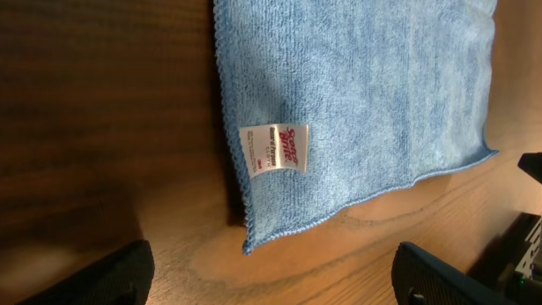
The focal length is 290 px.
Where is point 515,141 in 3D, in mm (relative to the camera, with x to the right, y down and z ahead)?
(332, -15, 386)

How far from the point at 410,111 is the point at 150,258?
0.605ft

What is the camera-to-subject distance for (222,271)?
12.3cm

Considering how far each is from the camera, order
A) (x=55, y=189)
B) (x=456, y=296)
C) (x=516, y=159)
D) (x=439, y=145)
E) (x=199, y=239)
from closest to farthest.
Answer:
(x=456, y=296), (x=55, y=189), (x=199, y=239), (x=439, y=145), (x=516, y=159)

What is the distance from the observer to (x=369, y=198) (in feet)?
0.58

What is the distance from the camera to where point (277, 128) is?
12.8cm

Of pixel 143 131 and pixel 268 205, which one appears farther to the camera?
pixel 268 205

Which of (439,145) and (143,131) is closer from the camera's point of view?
(143,131)

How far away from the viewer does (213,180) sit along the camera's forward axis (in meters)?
0.12

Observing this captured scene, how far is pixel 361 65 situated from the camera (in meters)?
0.16

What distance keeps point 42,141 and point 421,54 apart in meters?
0.22

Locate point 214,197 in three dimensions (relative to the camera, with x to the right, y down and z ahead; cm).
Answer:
(-2.3, 1.8, 11.7)

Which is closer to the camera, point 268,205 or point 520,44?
point 268,205

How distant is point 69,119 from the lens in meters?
0.09

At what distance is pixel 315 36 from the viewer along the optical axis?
138 mm

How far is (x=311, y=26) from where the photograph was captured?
136mm

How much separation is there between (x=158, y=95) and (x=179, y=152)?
22mm

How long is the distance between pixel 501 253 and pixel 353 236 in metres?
0.33

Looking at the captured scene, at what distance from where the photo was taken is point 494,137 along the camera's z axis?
33.2 cm

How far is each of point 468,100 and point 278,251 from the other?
236mm

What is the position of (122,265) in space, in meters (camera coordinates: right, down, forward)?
(-0.040, 0.031, 0.077)

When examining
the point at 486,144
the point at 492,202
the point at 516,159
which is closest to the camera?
the point at 486,144

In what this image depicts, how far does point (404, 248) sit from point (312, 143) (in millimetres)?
66
